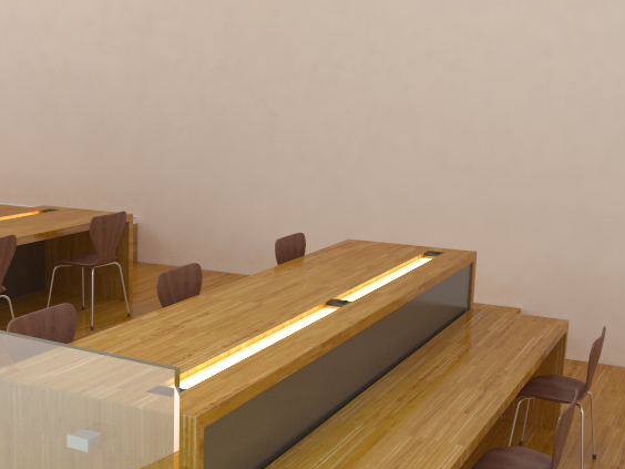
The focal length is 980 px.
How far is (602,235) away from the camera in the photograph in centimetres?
671

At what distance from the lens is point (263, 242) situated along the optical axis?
7.69 metres

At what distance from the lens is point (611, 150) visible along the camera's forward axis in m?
6.62

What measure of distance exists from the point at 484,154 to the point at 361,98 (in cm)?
98

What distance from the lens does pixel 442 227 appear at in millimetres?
7117

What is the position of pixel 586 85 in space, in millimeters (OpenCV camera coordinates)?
(1765, -957, 6633)

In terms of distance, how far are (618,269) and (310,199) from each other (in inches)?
87.6

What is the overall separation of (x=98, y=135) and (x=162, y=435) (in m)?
5.89

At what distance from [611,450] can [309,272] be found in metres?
1.83

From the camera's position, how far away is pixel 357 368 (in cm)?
395

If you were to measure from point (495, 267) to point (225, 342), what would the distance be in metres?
3.87

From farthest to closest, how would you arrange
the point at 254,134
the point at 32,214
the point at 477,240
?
the point at 254,134 > the point at 477,240 > the point at 32,214

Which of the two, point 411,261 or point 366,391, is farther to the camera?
point 411,261

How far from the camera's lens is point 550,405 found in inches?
214

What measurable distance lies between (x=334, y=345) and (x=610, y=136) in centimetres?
364

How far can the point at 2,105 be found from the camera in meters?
8.51

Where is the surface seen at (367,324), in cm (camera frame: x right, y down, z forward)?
(22, 36, 397)

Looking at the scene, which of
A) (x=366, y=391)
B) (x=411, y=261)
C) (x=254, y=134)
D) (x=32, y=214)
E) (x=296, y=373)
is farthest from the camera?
(x=254, y=134)

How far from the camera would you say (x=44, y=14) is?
821cm

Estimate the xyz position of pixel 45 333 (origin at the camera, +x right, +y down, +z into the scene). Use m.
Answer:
(-0.96, 0.36, 3.47)

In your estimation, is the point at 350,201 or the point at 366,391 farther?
the point at 350,201

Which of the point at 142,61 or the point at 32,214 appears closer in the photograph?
the point at 32,214

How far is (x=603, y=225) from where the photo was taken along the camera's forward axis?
22.0 feet
